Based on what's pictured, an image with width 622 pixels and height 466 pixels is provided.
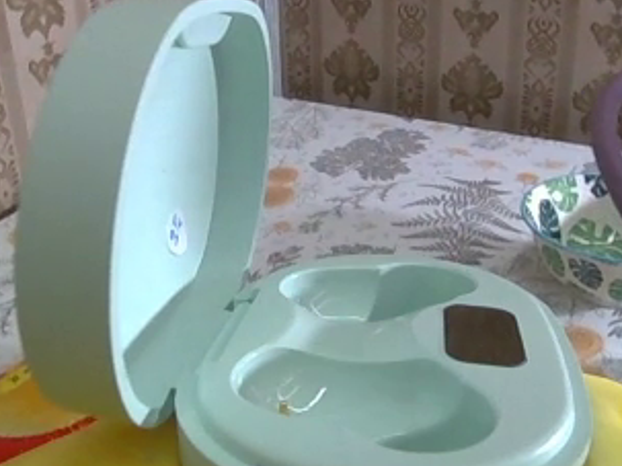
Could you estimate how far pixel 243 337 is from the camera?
8.3cm

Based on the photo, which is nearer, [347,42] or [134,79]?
[134,79]

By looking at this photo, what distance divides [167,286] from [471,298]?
0.116 ft

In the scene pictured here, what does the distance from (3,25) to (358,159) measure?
0.315 m

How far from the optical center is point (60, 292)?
0.065 meters

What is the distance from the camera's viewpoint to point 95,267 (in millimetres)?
63

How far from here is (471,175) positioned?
69.0 cm

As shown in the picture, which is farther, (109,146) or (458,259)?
(458,259)

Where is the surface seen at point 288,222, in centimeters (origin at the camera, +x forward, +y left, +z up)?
(62.7, 1.7, 0.9)

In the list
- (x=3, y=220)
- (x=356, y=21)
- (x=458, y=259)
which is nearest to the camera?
(x=458, y=259)

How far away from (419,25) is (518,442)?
80.2 cm

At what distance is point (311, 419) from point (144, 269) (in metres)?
0.029

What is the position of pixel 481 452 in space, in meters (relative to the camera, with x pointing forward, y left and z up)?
(0.065, -0.014, -0.017)

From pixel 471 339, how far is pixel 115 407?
3.5 centimetres

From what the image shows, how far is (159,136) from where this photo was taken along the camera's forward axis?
0.089 meters

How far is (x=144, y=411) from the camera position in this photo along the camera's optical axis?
0.074 m

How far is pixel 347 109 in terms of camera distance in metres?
0.835

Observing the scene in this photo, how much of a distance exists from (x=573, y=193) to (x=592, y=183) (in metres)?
0.017

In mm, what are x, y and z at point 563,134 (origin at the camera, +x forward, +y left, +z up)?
(804, -261, 101)

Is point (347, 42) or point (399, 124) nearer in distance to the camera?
point (399, 124)

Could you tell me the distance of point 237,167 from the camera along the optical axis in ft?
0.359

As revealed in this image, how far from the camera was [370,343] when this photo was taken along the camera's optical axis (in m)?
0.083

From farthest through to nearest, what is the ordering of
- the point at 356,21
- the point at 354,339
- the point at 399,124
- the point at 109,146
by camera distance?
the point at 356,21 > the point at 399,124 > the point at 354,339 > the point at 109,146
